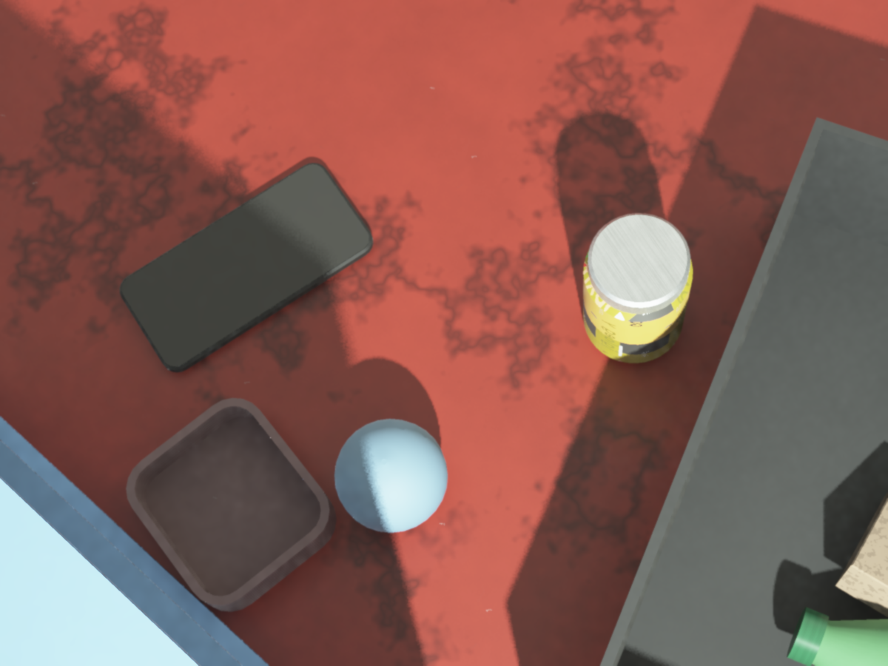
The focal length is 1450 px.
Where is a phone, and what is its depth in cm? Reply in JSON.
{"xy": [246, 266], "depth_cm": 93.4}
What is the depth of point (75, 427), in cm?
91.7
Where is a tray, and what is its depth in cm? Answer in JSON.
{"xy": [231, 505], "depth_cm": 88.8}
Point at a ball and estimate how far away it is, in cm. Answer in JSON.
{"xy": [391, 475], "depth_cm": 82.1}
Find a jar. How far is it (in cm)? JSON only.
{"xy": [636, 287], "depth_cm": 80.8}
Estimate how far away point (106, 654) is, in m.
0.540
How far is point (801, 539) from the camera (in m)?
0.851
